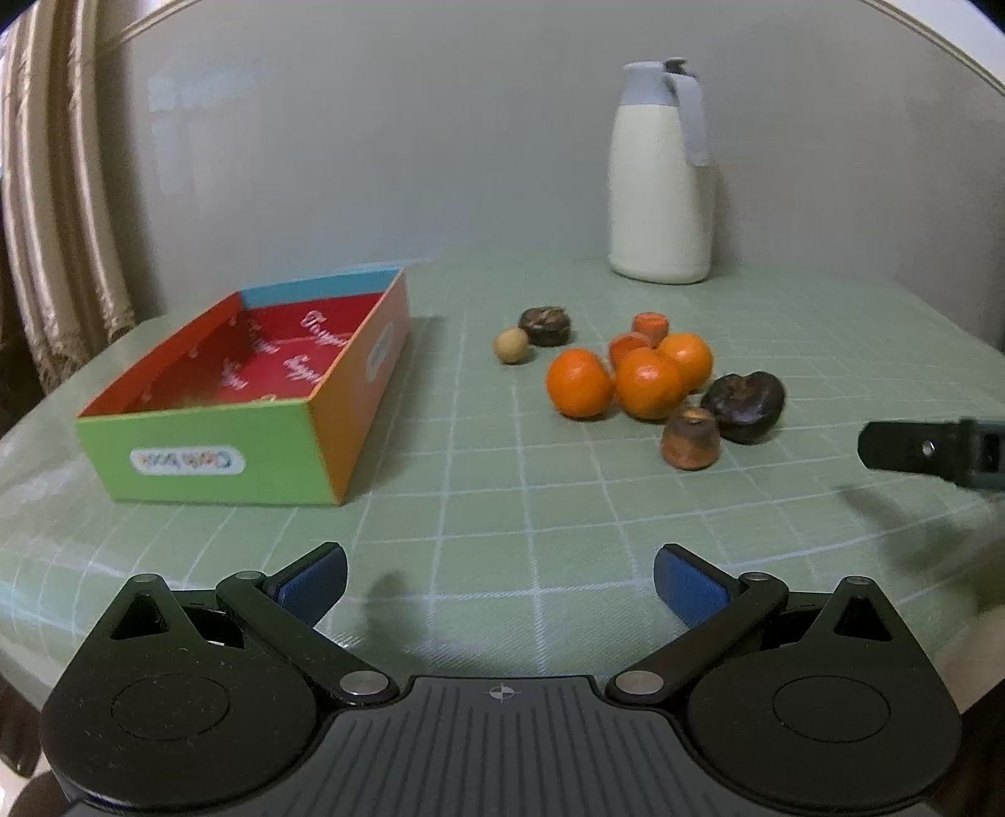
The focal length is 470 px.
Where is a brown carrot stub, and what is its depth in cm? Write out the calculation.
Location: (689, 444)
Edge pixels: (690, 406), (690, 470)
Size in the image = 470 − 406 = 64 px
Real size ≈ 3.1 cm
Depth = focal length × real size ÷ size in the image = 470 × 3.1 ÷ 64 = 22.8 cm
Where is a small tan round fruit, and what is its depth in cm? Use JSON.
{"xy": [510, 344], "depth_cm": 32.6}
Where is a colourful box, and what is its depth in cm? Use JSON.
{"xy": [301, 401], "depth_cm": 18.1}
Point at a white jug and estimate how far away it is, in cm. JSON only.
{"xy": [661, 191], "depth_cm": 44.1}
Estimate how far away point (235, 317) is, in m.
0.37
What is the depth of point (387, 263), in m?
0.62
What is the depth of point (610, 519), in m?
0.20
